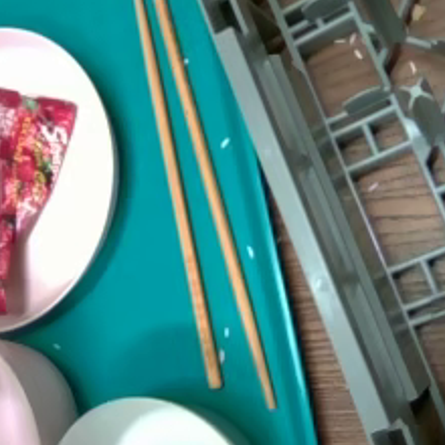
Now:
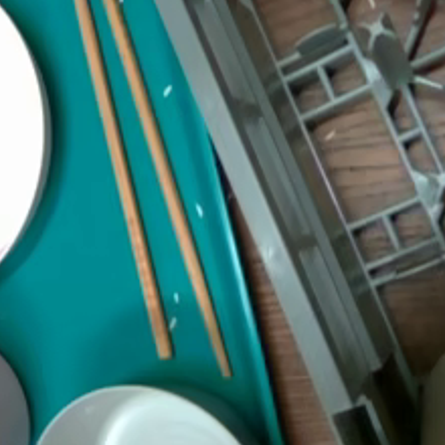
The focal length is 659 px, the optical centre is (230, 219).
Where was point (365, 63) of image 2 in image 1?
[405, 122]
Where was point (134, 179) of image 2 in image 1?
[192, 221]
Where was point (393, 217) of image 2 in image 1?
[430, 262]
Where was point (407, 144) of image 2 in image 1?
[444, 196]
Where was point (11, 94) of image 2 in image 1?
[84, 142]
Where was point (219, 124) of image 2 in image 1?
[275, 170]
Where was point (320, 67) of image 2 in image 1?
[365, 125]
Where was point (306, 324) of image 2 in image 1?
[349, 350]
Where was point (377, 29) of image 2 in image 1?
[416, 92]
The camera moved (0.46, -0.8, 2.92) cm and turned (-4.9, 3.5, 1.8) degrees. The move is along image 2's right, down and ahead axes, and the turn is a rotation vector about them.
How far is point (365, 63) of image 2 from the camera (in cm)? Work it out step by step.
Match in image 1: (405, 122)
Lens distortion: small
With the camera's turn undone = (405, 122) rotated by (4.9, -3.5, -1.8) degrees = (361, 60)
Shift in x = 361 - 365 = -4 px, too small to triangulate
Depth by eye ≈ 28.0 cm
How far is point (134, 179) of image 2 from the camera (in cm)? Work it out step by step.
Match in image 1: (192, 221)
Lens distortion: small
With the camera's turn undone = (192, 221) rotated by (4.9, -3.5, -1.8) degrees = (150, 166)
Shift in x = 150 - 134 = 16 px
Pixels from centre = 150 - 230 = -80 px
Depth = (focal length · move right - pixels from centre · move ahead) / shift = (659 · 0.46 - (-80) · 2.92) / 16 = (303.14 - (-233.6)) / 16 = 536.74 / 16 = 33.5 cm
